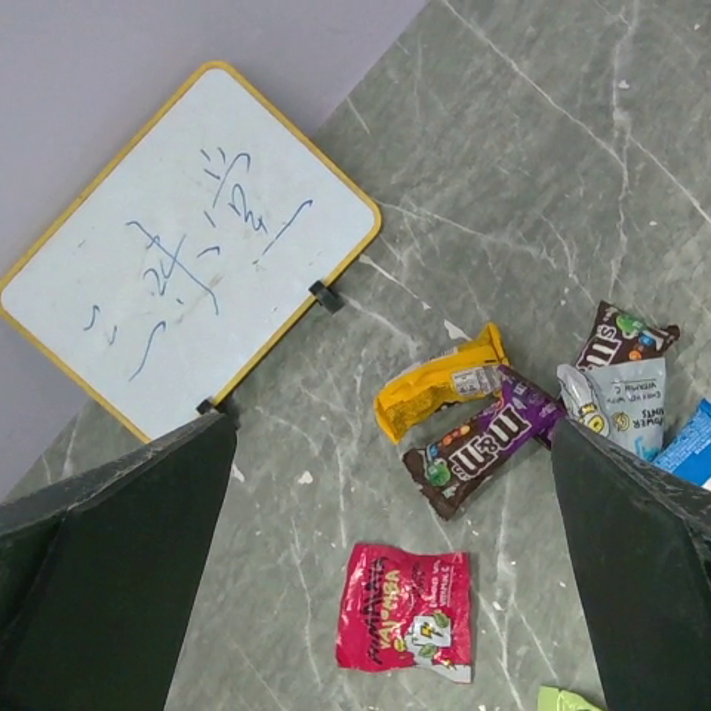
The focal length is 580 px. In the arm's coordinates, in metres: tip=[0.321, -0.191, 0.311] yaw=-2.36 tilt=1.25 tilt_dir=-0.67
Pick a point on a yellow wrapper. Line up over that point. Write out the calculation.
Yellow wrapper: at (462, 374)
Where the gripper would land: (569, 525)
Gap right in the picture: about -0.065 m
Gap up in the picture: about 0.108 m
Picture right, in the arm's axes = (cos(yaw), sin(yaw)) = (cos(-2.36), sin(-2.36)) = (-0.710, -0.704)
Picture up, in the arm's axes = (-sin(yaw), cos(yaw)) = (0.704, -0.710)
Move = gap right * picture right + gap up * picture up = -0.065 * (-0.710, -0.704) + 0.108 * (0.704, -0.710) = (0.122, -0.031) m
New position = tip + move = (0.321, -0.191) + (0.122, -0.031) = (0.443, -0.222) m
Distance to move = sqrt(0.122^2 + (-0.031)^2) = 0.126 m
Lined up before moving (within 0.02 m)? 0.126 >= 0.02, so no
